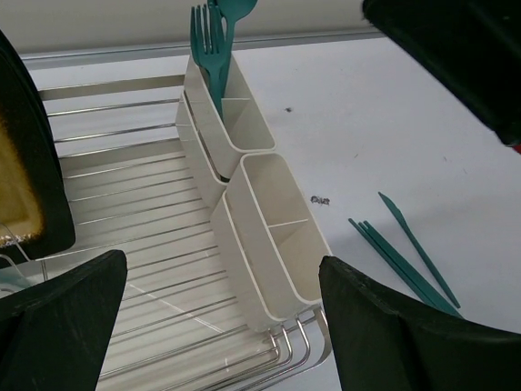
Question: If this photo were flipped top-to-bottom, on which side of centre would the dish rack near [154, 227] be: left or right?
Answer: left

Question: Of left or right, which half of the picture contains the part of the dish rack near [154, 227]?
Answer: left

